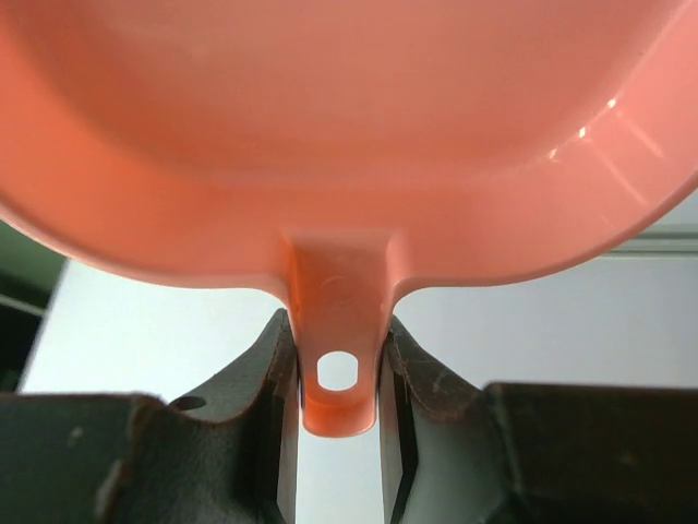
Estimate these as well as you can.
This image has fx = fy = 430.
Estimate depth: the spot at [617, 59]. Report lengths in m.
0.084 m.
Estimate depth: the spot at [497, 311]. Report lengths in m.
0.530 m.
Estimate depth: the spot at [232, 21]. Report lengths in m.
0.085 m.
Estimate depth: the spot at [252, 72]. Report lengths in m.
0.092 m.
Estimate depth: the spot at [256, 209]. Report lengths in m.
0.105 m.
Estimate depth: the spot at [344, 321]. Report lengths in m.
0.109 m.
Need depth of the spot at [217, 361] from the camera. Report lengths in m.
0.526 m.
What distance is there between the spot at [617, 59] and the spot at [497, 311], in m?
0.475 m.
